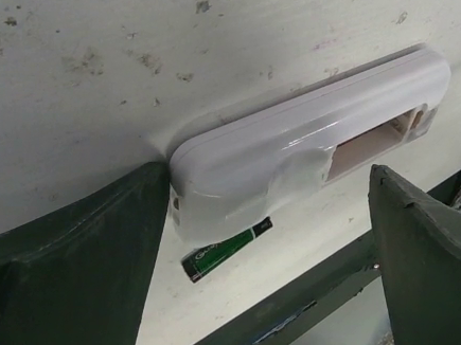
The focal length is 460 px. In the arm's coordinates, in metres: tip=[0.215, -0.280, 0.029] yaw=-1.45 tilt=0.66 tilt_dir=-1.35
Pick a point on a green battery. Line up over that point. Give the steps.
Green battery: at (205, 258)
Spot straight below the gripper: (260, 164)
Offset right in the image ~ -0.023 m
Offset up in the image ~ -0.065 m
Image right, in the arm's axes = (cos(yaw), sin(yaw)) = (cos(-1.45), sin(-1.45)) = (0.121, -0.993)
Image up, in the arm's axes = (-sin(yaw), cos(yaw)) = (0.993, 0.121)
Move = offset right * image right + offset up * image up = -0.023 * (0.121, -0.993) + (-0.065) * (0.993, 0.121) = (-0.067, 0.015) m
New position = tip + move = (0.215, -0.280) + (-0.067, 0.015) = (0.148, -0.265) m
Length of the move = sqrt((-0.067)**2 + 0.015**2) = 0.069 m
Lined up before moving (within 0.02 m)? 0.069 >= 0.02, so no
